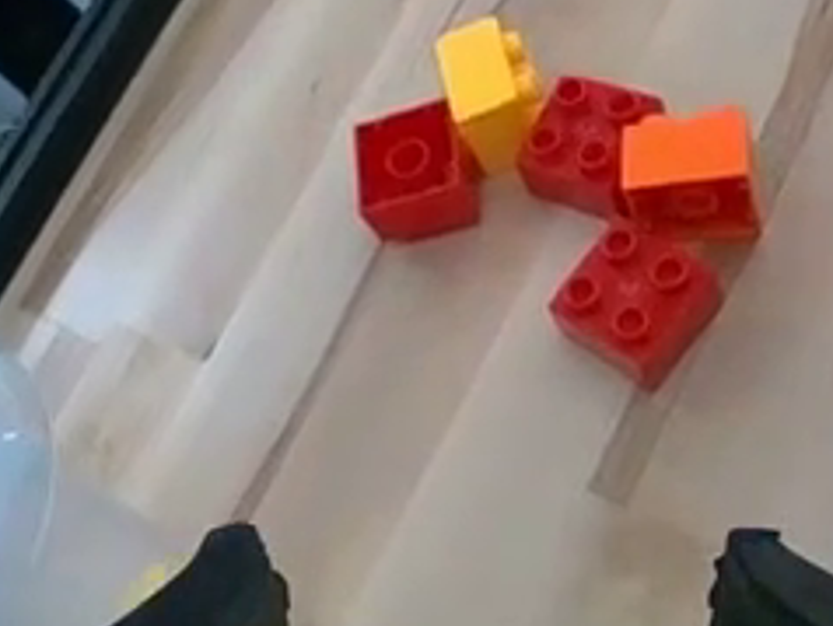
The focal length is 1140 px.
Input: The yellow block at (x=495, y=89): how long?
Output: Roughly 4.0cm
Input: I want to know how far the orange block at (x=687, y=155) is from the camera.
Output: Roughly 28.8cm
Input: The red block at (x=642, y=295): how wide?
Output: Roughly 3.5cm
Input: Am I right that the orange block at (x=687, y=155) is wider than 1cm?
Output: Yes
